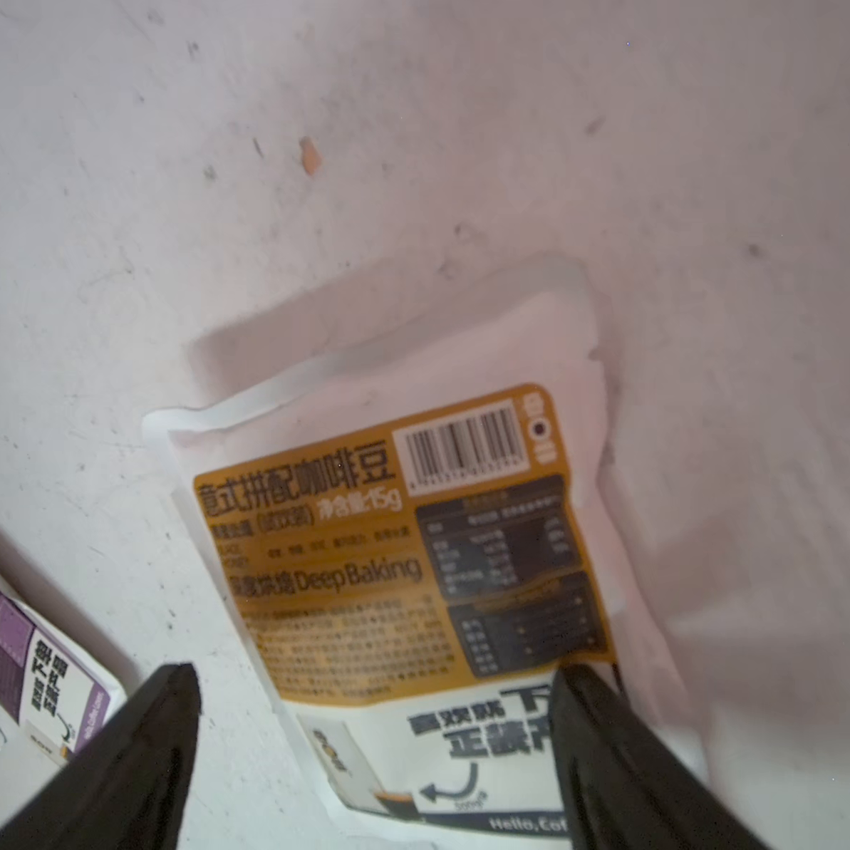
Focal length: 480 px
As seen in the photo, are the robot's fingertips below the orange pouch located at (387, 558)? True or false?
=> true
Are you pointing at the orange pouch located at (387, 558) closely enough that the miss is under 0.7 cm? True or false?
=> false
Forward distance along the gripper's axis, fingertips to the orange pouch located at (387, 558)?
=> approx. 16 mm
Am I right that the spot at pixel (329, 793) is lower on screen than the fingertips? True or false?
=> true
